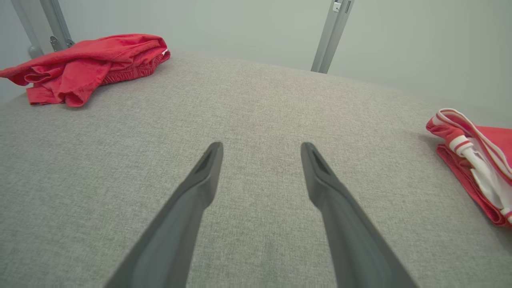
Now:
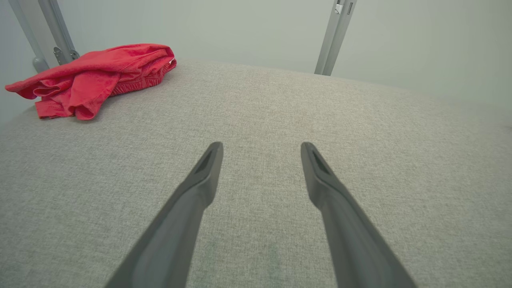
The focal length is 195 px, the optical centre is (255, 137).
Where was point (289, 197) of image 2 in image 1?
[271, 187]
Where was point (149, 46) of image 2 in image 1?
[142, 36]
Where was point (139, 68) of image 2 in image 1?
[130, 57]
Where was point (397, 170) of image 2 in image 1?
[379, 165]
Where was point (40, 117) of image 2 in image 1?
[30, 102]
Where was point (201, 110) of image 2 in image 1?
[191, 101]
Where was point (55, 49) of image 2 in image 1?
[51, 38]
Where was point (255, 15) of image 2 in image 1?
[253, 10]
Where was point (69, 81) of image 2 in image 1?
[61, 68]
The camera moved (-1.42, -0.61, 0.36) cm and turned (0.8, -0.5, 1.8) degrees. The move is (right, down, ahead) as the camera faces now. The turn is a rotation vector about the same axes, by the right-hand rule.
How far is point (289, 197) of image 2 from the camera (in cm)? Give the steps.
Match in image 1: (271, 187)
Lens distortion: small
Without the rotation = (271, 187) rotated by (-0.8, 0.5, -1.8) degrees = (274, 189)
Parallax in x = 274 - 289 = -15 px
Pixels from centre = 274 - 255 = 19 px
Depth = (focal length × move right - pixels from centre × move ahead) / parallax = (195 × (-1.42) - 19 × 0.36) / (-15) = (-276.9 - 6.84) / (-15) = -283.74 / (-15) = 18.9 cm
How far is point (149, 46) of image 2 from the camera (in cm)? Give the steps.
Match in image 1: (142, 36)
Lens distortion: small
Without the rotation = (142, 36) rotated by (-0.8, 0.5, -1.8) degrees = (142, 43)
Parallax in x = 142 - 149 = -7 px, too small to triangulate
Depth by eye ≈ 29.2 cm
